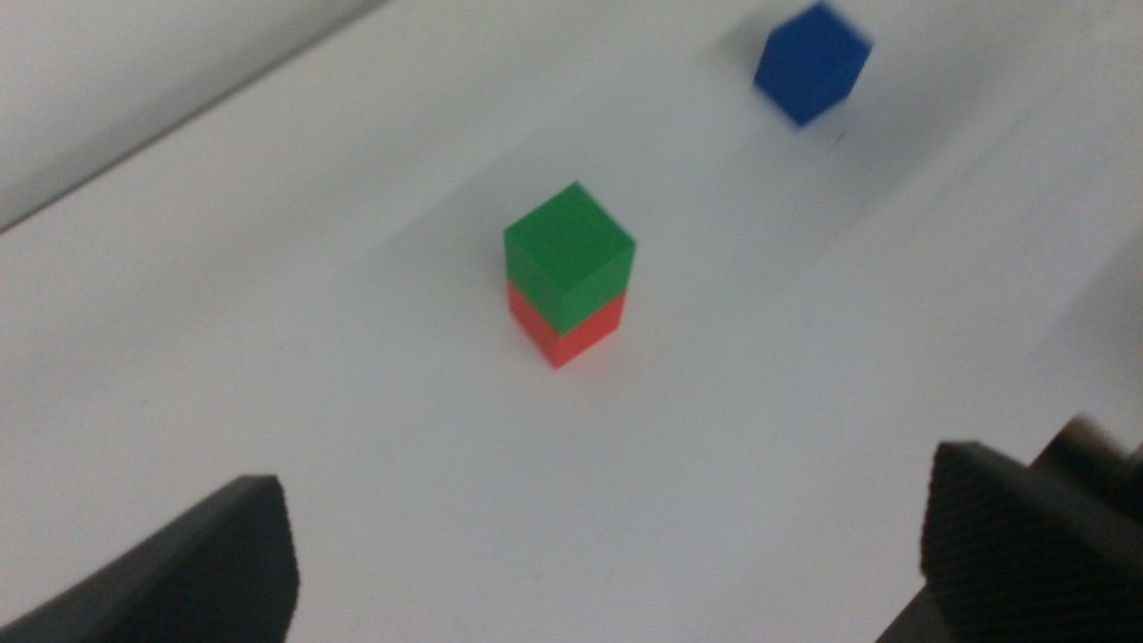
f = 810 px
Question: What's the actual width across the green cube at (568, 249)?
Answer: 2.6 inches

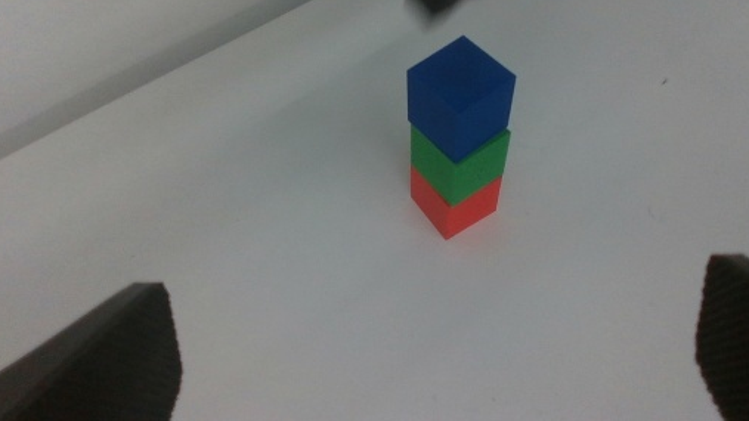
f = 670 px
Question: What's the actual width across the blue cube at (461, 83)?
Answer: 2.8 inches

